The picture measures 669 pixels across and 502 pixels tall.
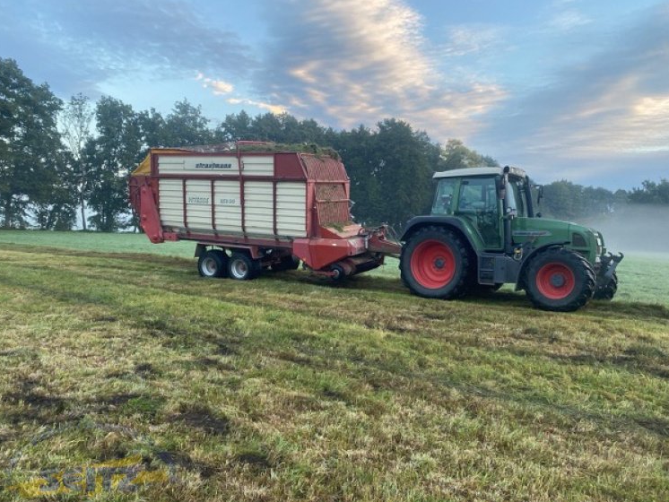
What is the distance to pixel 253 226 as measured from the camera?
34.5 feet

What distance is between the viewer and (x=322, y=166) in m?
10.6

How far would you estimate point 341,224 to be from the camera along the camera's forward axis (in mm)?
10689

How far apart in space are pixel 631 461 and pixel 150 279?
9.13 meters

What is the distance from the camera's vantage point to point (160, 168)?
38.0 feet

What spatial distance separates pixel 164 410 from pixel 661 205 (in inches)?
2335

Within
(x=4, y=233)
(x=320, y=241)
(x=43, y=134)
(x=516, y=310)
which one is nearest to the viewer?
(x=516, y=310)

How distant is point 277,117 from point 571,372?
54.2m

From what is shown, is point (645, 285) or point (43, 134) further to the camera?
point (43, 134)

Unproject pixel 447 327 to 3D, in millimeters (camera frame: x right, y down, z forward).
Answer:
(1523, 1028, 6602)

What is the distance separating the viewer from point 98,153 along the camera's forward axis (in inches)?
1873

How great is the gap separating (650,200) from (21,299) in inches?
2358

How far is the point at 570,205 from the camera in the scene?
66412mm

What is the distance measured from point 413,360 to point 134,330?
3355 millimetres

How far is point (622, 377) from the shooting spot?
4783 millimetres

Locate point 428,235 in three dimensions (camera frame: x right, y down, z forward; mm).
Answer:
(1701, -285, 8934)

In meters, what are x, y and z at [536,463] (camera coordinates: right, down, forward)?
(1.28, 1.34, 3.10)

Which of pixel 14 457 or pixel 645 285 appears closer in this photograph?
pixel 14 457

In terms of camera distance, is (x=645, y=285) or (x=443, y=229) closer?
(x=443, y=229)

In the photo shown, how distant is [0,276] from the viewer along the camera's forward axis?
9.76 m

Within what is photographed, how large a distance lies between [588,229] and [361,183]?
3990 cm

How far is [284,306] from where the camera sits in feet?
25.5

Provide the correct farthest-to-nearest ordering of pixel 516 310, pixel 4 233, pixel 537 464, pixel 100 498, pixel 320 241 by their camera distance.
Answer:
pixel 4 233 → pixel 320 241 → pixel 516 310 → pixel 537 464 → pixel 100 498
